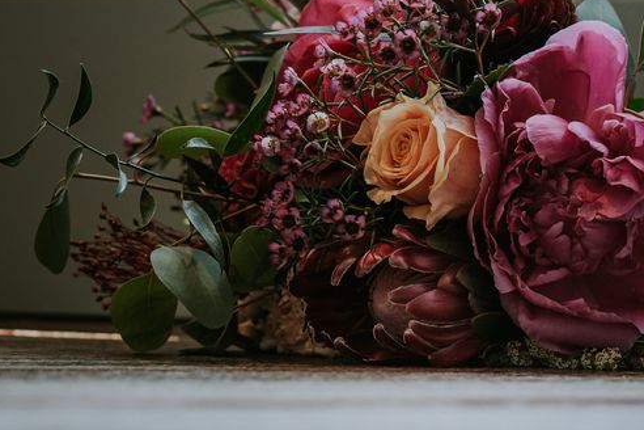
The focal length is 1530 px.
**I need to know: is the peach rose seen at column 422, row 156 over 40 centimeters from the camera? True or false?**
true

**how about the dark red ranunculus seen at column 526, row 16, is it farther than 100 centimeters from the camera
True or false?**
false

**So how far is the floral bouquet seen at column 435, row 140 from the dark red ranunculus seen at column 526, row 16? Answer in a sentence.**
The vector from the floral bouquet seen at column 435, row 140 to the dark red ranunculus seen at column 526, row 16 has a length of 8.0 centimeters.

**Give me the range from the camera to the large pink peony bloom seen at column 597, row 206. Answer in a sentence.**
In camera coordinates, the large pink peony bloom seen at column 597, row 206 has a depth of 60.8 centimeters.

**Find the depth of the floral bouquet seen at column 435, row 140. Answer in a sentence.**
From the lens, the floral bouquet seen at column 435, row 140 is about 64.2 centimeters away.

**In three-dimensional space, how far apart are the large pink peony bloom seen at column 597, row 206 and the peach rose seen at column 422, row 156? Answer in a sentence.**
Taking depth into account, the large pink peony bloom seen at column 597, row 206 and the peach rose seen at column 422, row 156 are 7.7 centimeters apart.

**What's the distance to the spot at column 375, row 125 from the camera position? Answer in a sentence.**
The spot at column 375, row 125 sits 67.0 centimeters from the camera.

